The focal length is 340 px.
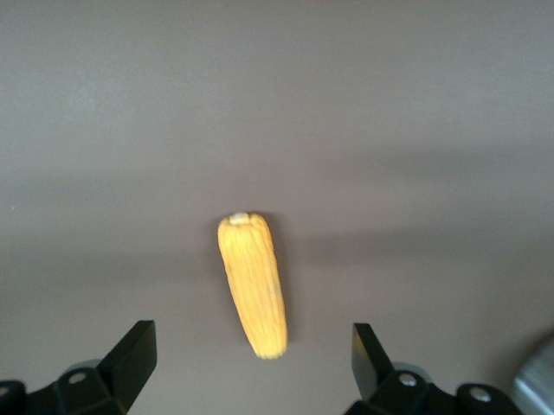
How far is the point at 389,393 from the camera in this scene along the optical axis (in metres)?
0.098

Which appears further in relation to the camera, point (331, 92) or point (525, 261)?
point (525, 261)

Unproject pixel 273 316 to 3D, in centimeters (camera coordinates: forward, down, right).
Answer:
(33.4, 10.8, -0.6)

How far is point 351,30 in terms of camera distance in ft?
0.985

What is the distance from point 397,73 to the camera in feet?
1.010

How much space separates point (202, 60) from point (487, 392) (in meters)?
0.316

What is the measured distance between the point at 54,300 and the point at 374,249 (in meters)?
0.361

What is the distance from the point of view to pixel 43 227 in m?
0.356

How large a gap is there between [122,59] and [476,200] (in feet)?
1.217

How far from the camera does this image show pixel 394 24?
0.298m

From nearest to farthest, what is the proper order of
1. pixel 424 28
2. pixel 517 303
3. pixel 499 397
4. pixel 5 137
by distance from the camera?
pixel 499 397 < pixel 424 28 < pixel 5 137 < pixel 517 303

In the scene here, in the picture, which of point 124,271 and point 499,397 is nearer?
point 499,397

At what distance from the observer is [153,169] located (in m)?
0.337

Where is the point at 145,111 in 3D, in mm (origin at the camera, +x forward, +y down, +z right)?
(323, -94, -129)

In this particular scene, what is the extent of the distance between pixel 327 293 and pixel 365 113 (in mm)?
191

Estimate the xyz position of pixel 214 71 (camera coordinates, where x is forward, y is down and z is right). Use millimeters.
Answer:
(312, -129, -61)

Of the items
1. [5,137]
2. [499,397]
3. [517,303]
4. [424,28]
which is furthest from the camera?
[517,303]

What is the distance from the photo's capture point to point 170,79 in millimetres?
315

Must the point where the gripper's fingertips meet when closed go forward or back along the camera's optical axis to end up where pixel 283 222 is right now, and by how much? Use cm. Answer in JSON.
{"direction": "forward", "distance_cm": 18.3}

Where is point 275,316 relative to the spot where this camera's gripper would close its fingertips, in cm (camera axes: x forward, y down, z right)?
(17.2, 4.9, 0.7)

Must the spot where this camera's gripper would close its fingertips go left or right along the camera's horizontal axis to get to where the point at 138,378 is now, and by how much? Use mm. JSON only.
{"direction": "left", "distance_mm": 45}

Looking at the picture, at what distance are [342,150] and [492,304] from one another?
0.780ft

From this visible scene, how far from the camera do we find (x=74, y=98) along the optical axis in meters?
0.322

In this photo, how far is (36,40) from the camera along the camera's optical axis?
12.22 inches

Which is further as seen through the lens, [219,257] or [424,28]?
[219,257]

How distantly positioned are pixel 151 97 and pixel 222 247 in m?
0.160

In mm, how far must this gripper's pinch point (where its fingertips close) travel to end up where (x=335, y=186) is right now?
202
